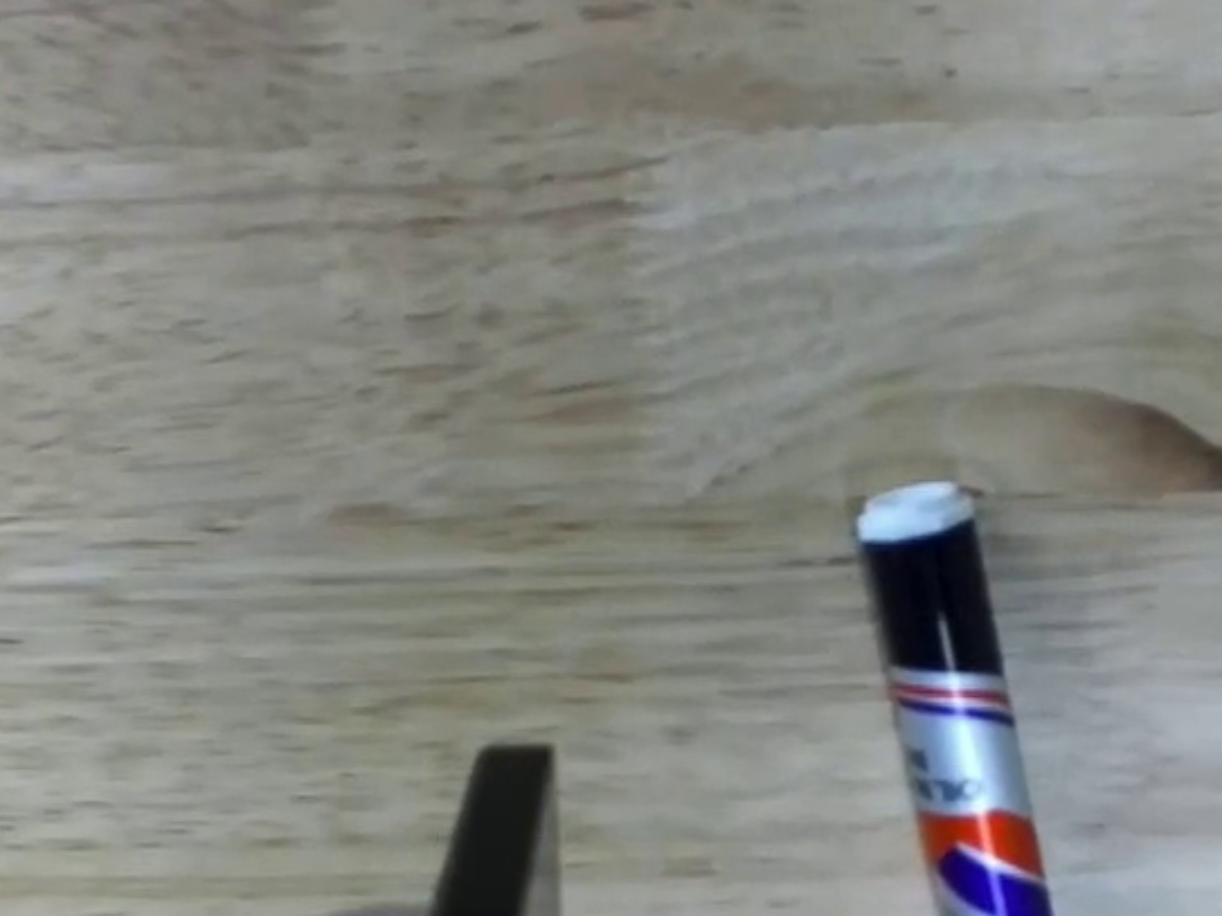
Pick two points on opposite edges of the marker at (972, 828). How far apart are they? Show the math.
Real size ≈ 1.6 cm
Edges: (919, 839), (1033, 816)
Size in pixels = √((1033 - 919)² + (839 - 816)²) = 116 px
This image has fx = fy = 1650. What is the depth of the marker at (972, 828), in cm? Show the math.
Distance from the camera = focal length × real size / size in pixels = 1650 × 1.6 / 116 = 22.8 cm
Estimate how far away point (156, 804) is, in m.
0.249
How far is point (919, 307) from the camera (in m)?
0.226
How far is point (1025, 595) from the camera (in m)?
0.235
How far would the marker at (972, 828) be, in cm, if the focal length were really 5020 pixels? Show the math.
Distance from the camera = focal length × real size / size in pixels = 5020 × 1.6 / 116 = 69.2 cm
